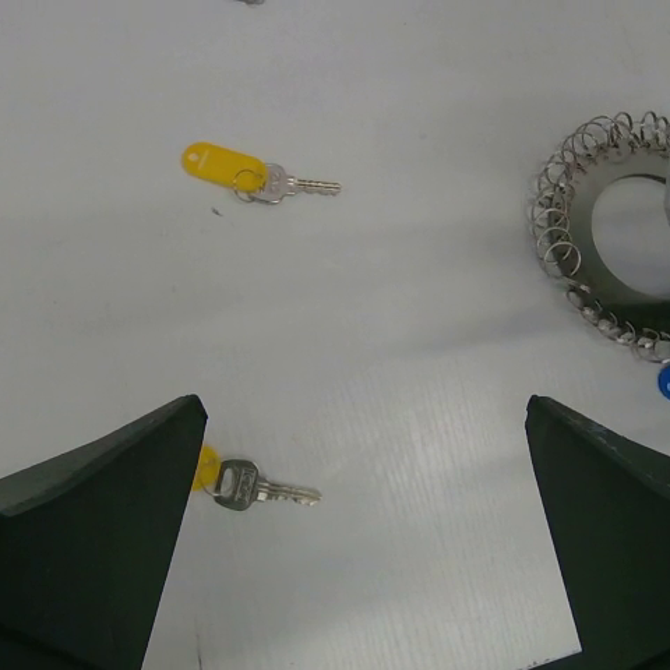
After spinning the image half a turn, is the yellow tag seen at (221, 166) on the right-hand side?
yes
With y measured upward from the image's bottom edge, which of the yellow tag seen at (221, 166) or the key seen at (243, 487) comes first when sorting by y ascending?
the key
